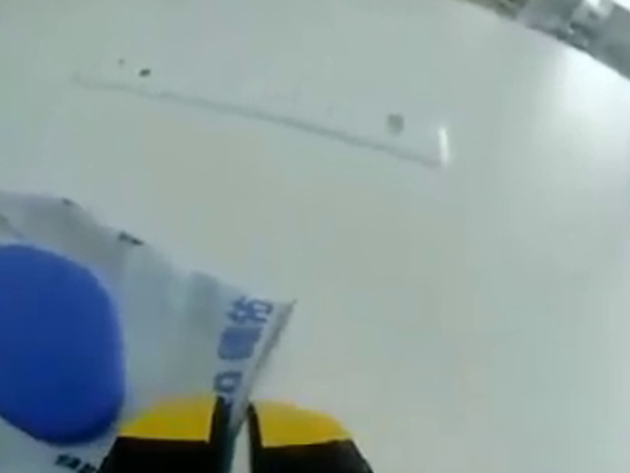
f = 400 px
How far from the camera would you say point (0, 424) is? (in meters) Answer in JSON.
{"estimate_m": 0.105}

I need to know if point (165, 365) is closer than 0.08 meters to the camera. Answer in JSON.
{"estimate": false}

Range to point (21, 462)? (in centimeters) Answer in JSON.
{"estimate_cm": 9.8}

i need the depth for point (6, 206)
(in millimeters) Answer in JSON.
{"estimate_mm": 157}

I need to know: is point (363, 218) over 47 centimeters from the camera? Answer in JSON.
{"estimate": false}

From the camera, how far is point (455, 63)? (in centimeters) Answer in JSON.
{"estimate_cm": 40.2}

